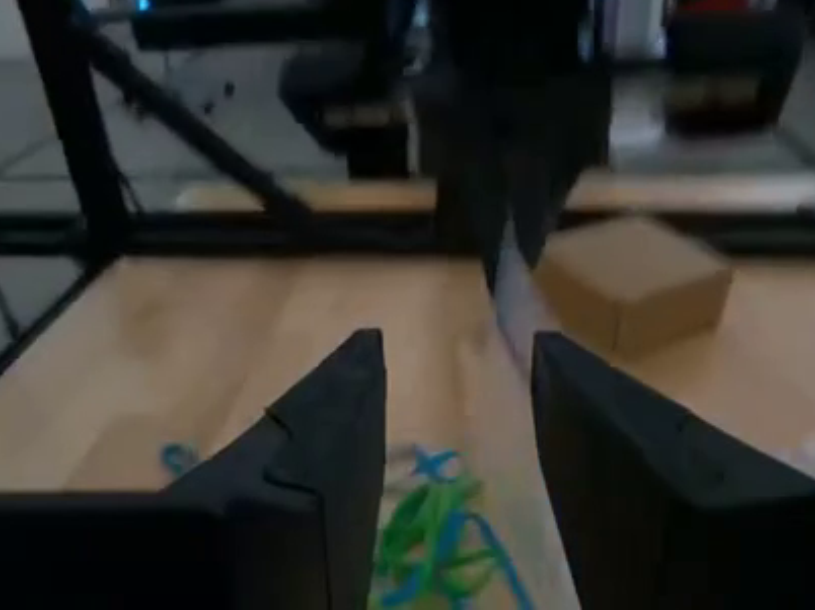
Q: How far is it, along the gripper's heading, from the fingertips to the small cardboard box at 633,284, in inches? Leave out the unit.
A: 13.5
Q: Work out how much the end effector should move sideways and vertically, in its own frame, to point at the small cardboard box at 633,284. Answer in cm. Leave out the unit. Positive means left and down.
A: -16.5, 13.7
